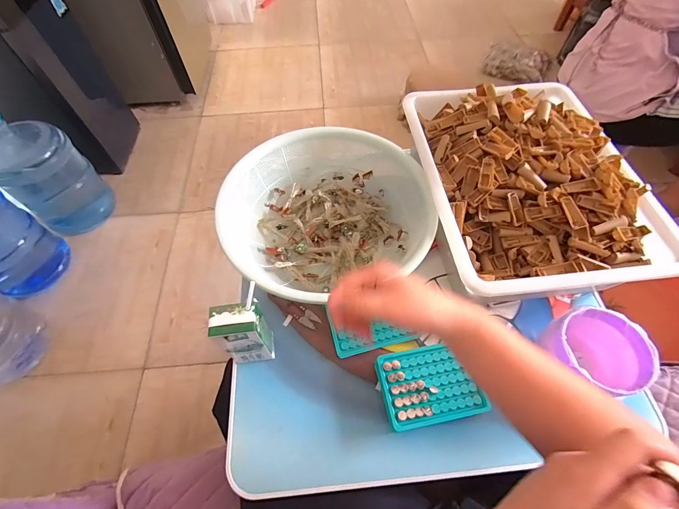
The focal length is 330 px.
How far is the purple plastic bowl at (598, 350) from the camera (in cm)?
44.7
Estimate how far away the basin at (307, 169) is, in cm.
54.5
